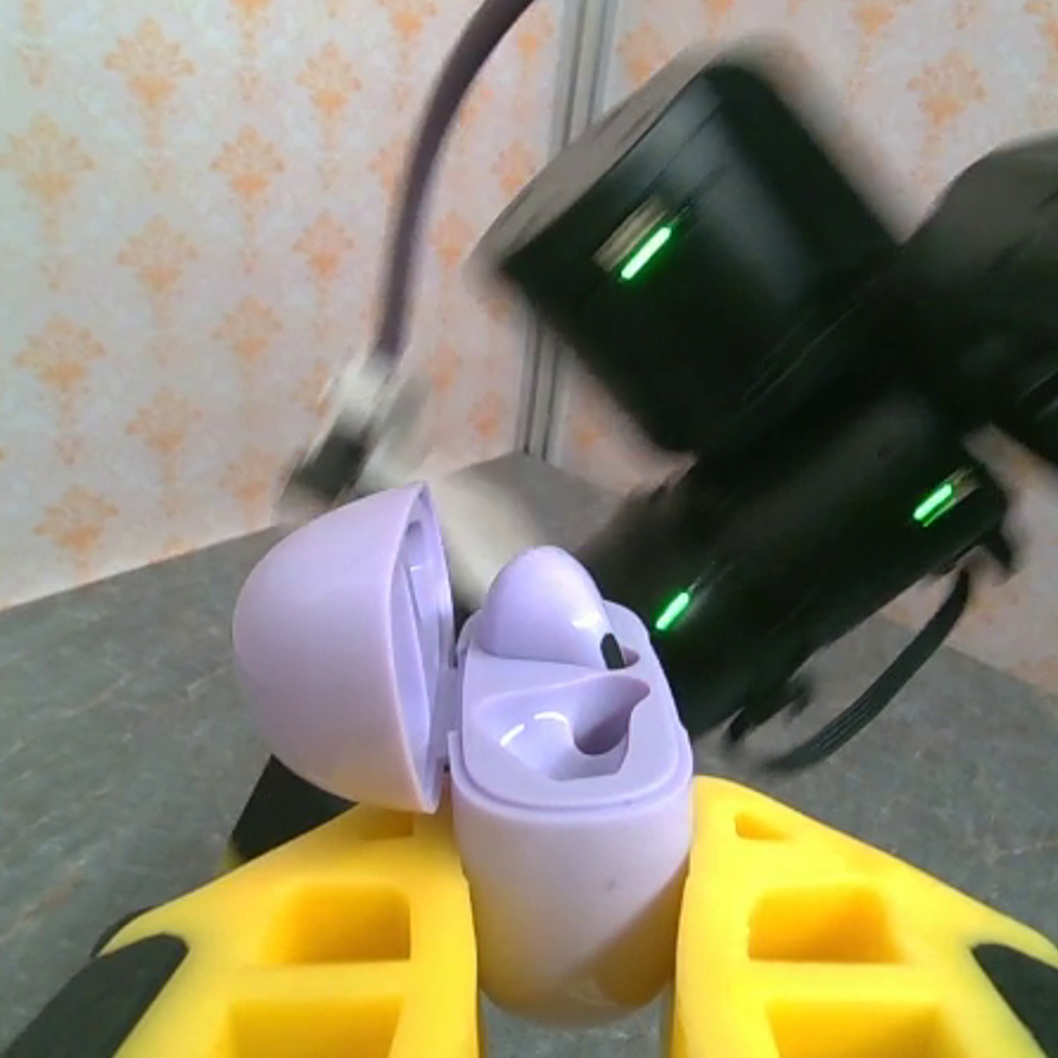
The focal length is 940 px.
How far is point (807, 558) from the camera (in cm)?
19.8
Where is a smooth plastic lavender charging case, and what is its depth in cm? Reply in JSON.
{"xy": [561, 748], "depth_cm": 8.0}
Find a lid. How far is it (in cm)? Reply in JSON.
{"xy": [345, 608], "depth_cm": 7.1}
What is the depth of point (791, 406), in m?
0.186
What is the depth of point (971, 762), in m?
0.610
